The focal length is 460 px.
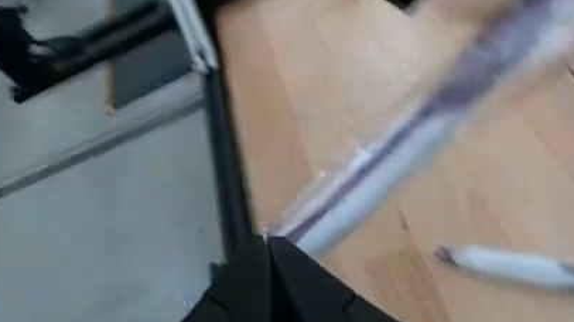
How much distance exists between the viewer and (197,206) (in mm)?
1489

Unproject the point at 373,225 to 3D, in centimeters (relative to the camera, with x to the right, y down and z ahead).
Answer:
(5.5, 4.2, 30.5)

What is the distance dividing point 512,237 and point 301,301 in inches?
9.26

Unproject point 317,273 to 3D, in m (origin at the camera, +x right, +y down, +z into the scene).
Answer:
(0.005, 0.020, 0.084)

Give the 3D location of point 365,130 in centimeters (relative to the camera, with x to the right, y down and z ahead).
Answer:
(5.7, -2.3, 35.8)

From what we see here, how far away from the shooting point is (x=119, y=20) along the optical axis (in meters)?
0.566

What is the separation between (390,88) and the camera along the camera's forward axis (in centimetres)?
37.4

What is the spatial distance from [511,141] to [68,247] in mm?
1585

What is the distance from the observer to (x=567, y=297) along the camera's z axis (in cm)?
24.6

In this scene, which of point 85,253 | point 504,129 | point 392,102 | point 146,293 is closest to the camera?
point 504,129

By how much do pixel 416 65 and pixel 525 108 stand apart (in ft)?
0.289

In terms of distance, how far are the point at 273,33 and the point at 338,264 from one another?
0.269 metres

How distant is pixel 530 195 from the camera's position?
0.937 ft

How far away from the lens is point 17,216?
5.737 ft

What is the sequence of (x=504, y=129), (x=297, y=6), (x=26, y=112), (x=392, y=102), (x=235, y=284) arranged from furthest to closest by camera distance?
(x=26, y=112)
(x=297, y=6)
(x=392, y=102)
(x=504, y=129)
(x=235, y=284)

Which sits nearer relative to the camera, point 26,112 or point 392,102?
point 392,102

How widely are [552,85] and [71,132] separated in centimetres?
202.0

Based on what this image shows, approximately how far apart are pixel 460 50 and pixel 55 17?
2.966 meters

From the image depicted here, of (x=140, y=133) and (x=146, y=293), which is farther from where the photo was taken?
(x=140, y=133)

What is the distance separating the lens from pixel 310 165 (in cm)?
35.4

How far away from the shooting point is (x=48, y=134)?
2030mm

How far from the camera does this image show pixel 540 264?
0.843 ft

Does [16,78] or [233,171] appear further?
[16,78]
